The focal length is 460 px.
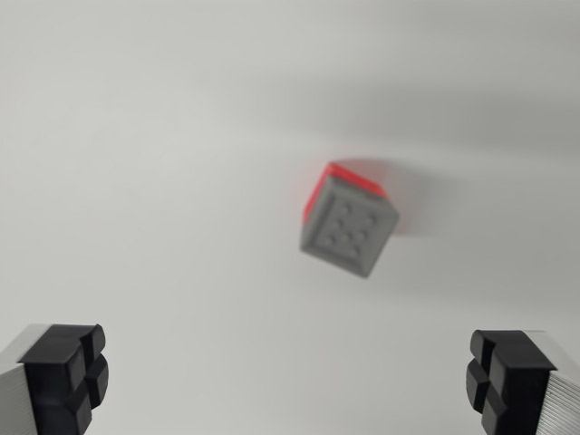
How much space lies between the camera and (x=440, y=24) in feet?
1.290

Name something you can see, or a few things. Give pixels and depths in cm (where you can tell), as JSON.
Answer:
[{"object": "grey cube", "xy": [349, 227], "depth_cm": 33.1}, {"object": "red cube", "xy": [318, 189]}]

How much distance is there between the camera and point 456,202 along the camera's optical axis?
42.8cm

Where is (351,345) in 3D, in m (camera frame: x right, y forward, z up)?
(0.054, 0.466, -0.129)

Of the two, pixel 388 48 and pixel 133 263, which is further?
pixel 133 263

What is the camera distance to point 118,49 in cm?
40.7

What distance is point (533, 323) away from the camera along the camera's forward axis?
45.2cm

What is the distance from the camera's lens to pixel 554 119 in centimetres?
40.8

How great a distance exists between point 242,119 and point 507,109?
0.236 metres

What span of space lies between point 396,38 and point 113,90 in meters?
0.254

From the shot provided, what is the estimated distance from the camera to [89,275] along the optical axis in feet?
1.502

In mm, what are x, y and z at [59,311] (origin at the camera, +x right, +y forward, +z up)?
(-241, 468, -93)

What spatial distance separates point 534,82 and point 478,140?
0.066 m

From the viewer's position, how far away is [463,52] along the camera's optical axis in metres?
0.398

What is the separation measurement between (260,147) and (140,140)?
0.366ft

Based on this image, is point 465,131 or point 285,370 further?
point 285,370

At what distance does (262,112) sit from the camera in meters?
0.416

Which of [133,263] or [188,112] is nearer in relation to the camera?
[188,112]
